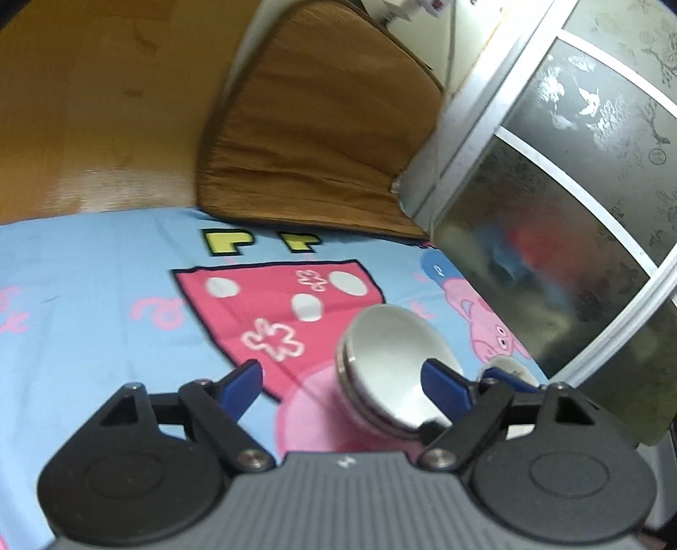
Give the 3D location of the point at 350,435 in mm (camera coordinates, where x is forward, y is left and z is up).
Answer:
(191, -3, -95)

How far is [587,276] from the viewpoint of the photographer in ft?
1.405

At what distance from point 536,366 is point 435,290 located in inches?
7.66

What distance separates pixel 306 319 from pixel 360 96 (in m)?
0.309

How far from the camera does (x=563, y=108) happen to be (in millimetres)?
398

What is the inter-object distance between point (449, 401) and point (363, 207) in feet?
1.366

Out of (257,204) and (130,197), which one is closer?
(130,197)

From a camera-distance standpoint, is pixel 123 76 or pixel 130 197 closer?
pixel 123 76

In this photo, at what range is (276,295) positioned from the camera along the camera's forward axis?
25.5 cm

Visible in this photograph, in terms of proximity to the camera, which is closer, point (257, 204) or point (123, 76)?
point (123, 76)

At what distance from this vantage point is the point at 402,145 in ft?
1.628

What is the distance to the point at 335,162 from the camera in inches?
17.29

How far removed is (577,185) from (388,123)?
34.3 centimetres

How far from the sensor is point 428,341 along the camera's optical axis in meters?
0.203

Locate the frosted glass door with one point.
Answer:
(571, 212)

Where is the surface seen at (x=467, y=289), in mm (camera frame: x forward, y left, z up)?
(447, -180, 1)

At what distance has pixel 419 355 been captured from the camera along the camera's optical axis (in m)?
0.190

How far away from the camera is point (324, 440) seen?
0.590 feet
